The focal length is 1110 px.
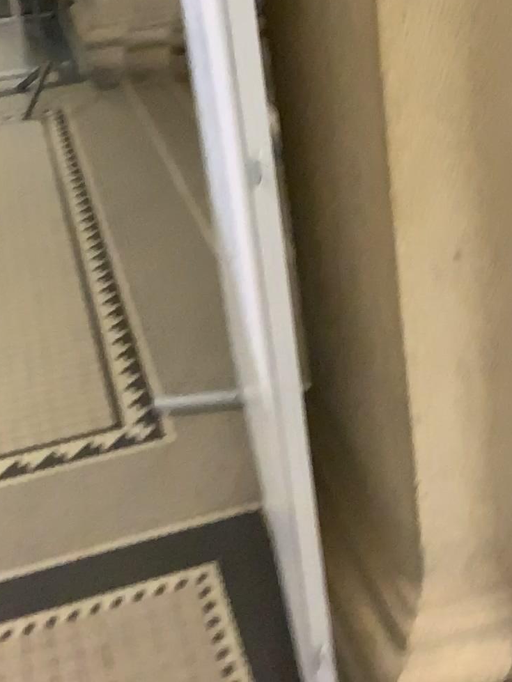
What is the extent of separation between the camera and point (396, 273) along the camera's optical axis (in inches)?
54.6

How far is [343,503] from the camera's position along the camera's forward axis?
1852 mm

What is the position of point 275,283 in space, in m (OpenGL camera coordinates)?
(0.02, 0.06, -1.18)

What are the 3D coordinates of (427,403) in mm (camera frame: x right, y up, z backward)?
(225, -82, -1474)

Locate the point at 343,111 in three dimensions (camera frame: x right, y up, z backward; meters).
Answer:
(0.11, 0.29, -1.38)

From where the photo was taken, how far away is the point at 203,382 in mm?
2731

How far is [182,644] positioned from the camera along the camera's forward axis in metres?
1.99

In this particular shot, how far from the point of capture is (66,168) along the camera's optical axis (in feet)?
13.6

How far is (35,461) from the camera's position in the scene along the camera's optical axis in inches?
99.7

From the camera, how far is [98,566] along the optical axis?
86.4 inches

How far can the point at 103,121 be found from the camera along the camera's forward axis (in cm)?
461

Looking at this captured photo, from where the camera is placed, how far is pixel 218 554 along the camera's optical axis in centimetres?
217
